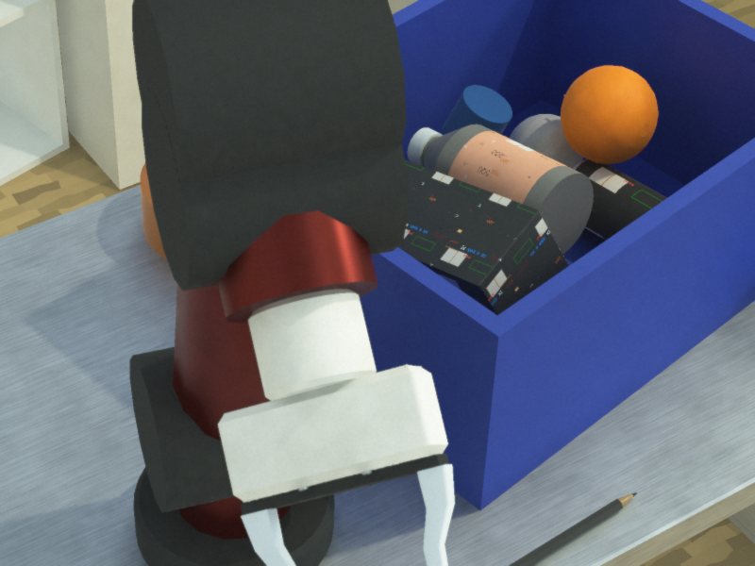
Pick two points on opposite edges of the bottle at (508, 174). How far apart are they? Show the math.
Actual size ≈ 12.6 cm
Endpoints: (443, 135), (587, 222)
Apparent size = √((587 - 443)² + (222 - 135)²) = 168 px
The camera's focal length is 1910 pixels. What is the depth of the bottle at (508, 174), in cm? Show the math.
Distance = focal length · actual size / apparent size = 1910 · 12.6 / 168 = 143.2 cm
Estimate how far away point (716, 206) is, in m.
1.36
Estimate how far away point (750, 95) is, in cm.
150.2
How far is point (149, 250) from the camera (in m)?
1.53
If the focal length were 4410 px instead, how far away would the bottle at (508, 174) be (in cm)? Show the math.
Distance = focal length · actual size / apparent size = 4410 · 12.6 / 168 = 330.8 cm
